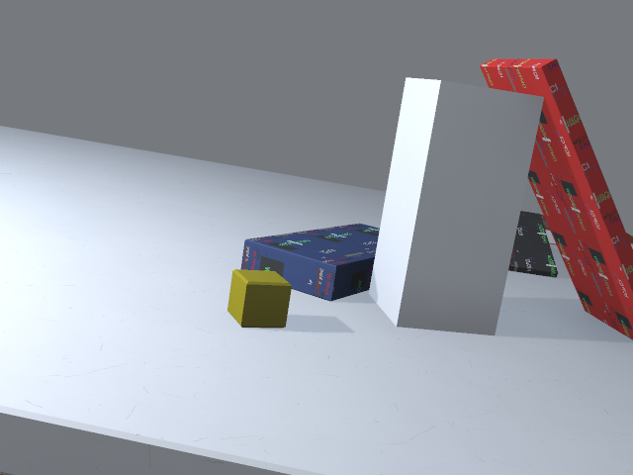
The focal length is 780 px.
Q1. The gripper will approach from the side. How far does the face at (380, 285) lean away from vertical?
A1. 0°

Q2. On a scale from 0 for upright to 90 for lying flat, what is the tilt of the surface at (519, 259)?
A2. 66°

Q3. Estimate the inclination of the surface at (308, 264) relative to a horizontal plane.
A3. 89°

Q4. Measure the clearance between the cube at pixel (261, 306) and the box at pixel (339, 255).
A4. 6 centimetres

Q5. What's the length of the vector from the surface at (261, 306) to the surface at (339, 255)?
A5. 13 centimetres

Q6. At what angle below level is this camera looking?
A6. 11°

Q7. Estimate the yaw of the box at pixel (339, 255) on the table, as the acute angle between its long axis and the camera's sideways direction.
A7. 57°

